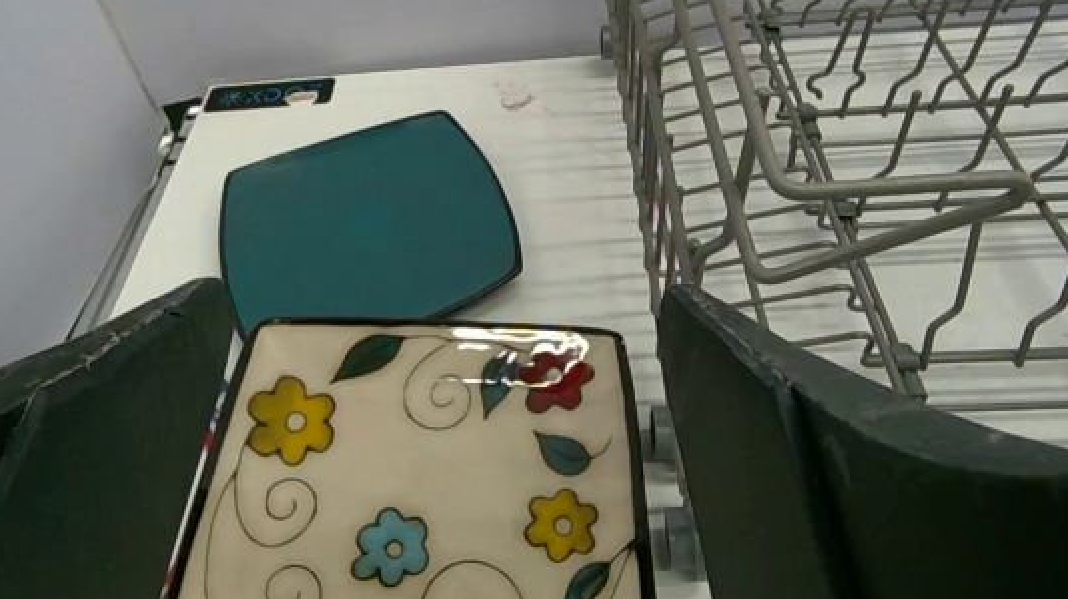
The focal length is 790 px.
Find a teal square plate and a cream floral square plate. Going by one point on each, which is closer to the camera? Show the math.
Teal square plate: at (388, 218), depth ≈ 51.1 cm
Cream floral square plate: at (424, 512), depth ≈ 37.2 cm
Comparison: 37.2 < 51.1
Answer: cream floral square plate
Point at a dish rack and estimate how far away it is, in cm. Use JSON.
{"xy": [867, 102], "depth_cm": 54.2}
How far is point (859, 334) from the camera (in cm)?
41.2
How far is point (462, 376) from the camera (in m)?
0.417
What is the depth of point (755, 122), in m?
0.218
